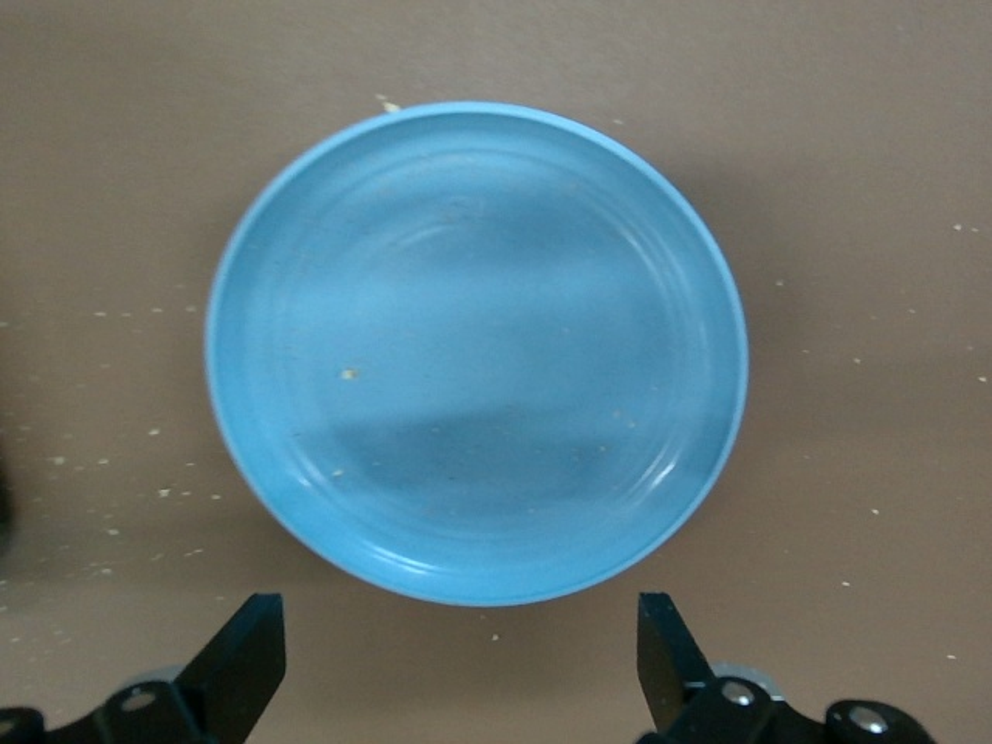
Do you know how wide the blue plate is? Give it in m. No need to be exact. 0.20 m
